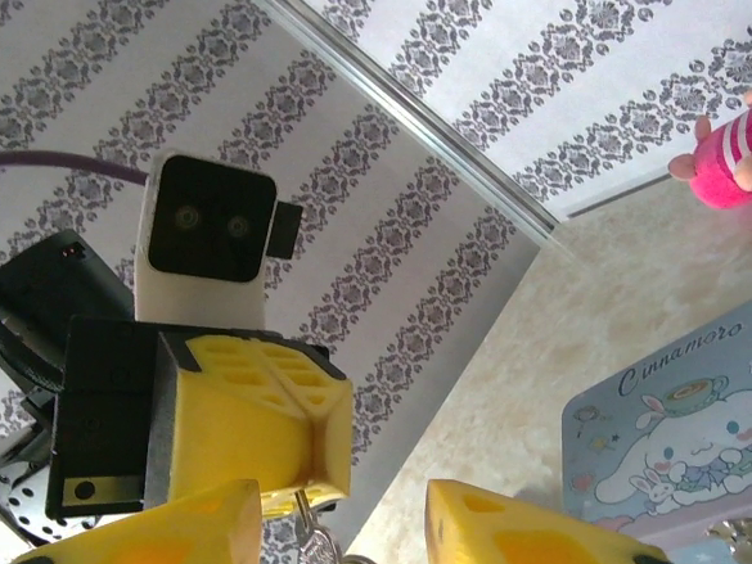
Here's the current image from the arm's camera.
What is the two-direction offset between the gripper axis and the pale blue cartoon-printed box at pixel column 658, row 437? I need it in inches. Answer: 7 inches to the right and 5 inches down
